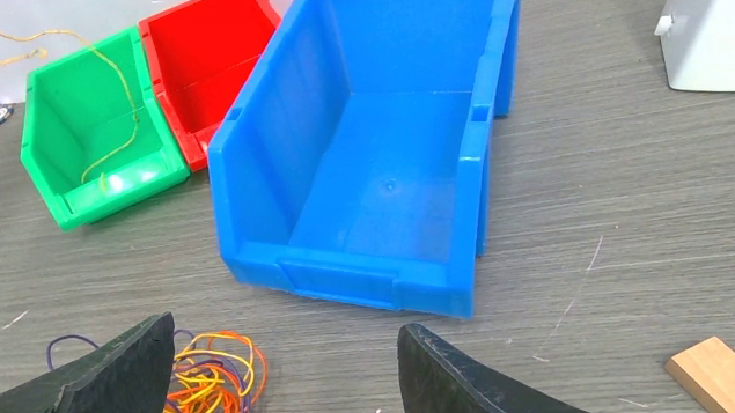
If a wipe transition reveals the image starting from the left edge, is the gripper revealed after or before the small tan block near x=728, y=386?
Before
If you cut the picture in two and binned the half without the small tan block near x=728, y=386, which half, left or right, did you bin?
Left
